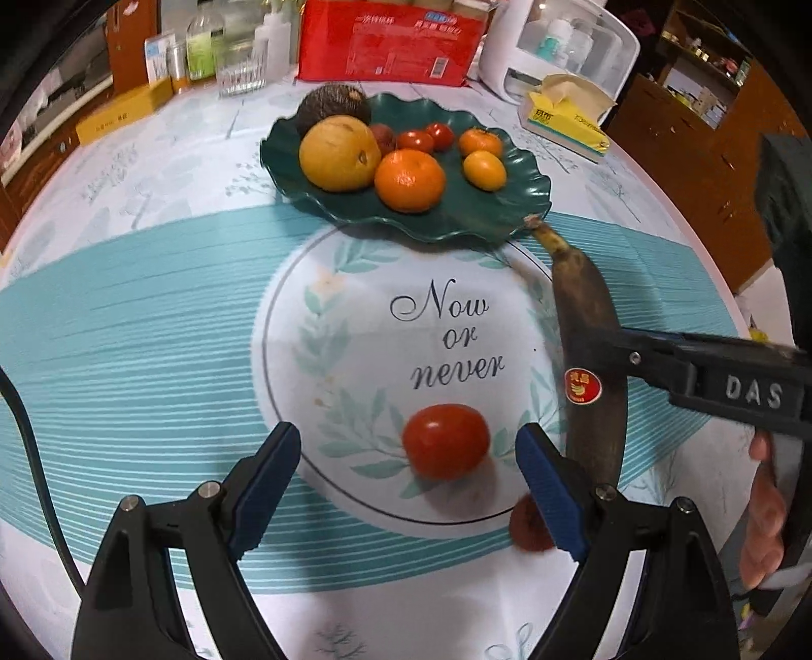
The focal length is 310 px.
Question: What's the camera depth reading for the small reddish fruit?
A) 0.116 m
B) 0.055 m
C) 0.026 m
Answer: A

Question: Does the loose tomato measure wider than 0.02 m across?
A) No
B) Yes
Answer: B

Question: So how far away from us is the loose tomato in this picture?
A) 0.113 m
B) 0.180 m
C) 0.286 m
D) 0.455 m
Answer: A

